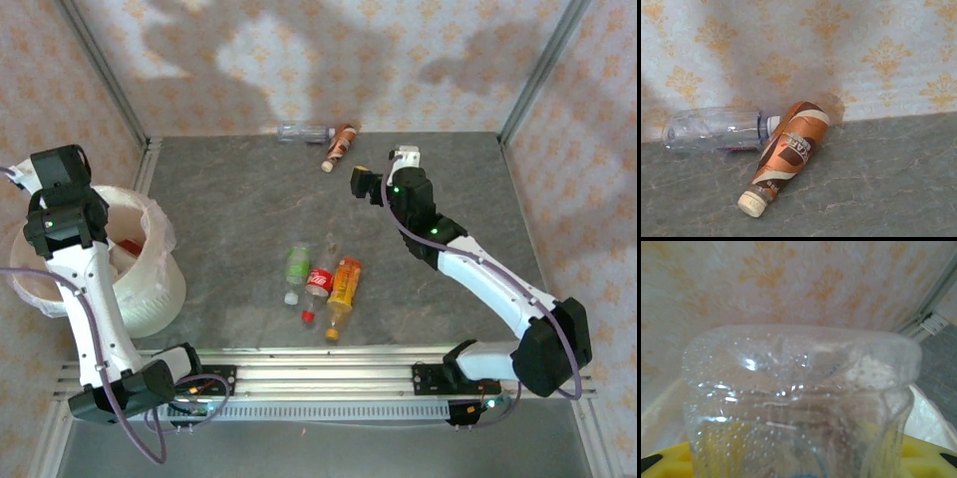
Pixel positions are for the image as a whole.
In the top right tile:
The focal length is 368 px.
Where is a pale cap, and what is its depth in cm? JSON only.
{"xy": [753, 203], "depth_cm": 43.6}
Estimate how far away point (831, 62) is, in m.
0.483
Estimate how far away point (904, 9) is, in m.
0.422
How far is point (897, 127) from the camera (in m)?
0.508
